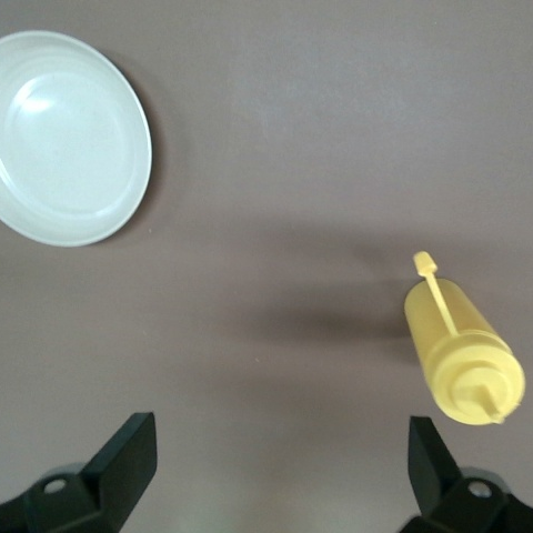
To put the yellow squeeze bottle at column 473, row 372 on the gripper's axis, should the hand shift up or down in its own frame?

down

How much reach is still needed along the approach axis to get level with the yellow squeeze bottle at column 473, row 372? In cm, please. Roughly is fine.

11

